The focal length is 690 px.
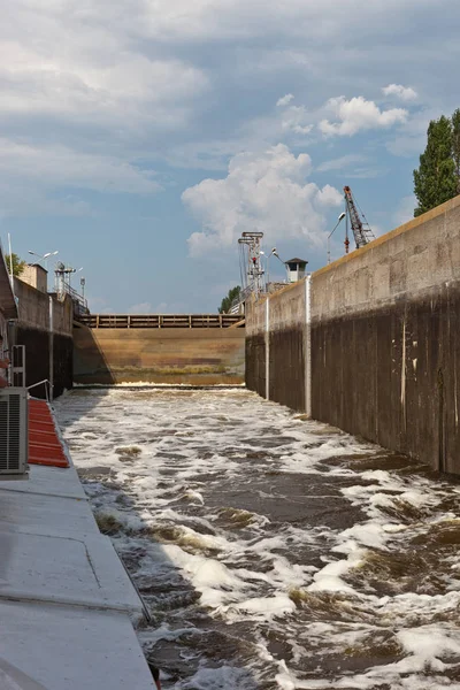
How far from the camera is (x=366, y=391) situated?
14250 millimetres

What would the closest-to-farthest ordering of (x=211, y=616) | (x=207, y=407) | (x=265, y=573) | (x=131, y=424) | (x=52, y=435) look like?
1. (x=211, y=616)
2. (x=265, y=573)
3. (x=52, y=435)
4. (x=131, y=424)
5. (x=207, y=407)

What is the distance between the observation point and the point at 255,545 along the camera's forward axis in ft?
23.6

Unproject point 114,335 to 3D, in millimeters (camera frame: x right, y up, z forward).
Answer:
(-5674, 480, 33938)

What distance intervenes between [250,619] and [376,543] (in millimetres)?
2397

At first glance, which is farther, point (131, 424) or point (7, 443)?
point (131, 424)

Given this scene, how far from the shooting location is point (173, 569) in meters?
6.37

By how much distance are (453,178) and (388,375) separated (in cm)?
4631

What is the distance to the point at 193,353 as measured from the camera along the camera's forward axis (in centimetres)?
3394

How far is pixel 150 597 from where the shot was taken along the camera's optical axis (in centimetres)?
560

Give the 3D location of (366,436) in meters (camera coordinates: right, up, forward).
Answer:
(2.80, -1.88, 14.21)

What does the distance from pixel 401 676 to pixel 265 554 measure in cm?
268

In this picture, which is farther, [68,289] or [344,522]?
[68,289]

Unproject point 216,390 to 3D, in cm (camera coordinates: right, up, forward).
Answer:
(-63, -215, 3275)

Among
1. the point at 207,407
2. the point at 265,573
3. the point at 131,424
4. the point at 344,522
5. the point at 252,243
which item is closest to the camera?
the point at 265,573

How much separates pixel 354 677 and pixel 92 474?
748cm

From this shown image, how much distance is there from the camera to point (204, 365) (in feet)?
111

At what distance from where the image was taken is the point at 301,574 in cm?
625

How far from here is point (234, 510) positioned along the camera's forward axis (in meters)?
8.70

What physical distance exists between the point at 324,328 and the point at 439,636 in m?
13.8

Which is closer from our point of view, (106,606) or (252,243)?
(106,606)

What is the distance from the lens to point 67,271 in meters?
55.7

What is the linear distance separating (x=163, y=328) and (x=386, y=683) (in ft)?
102
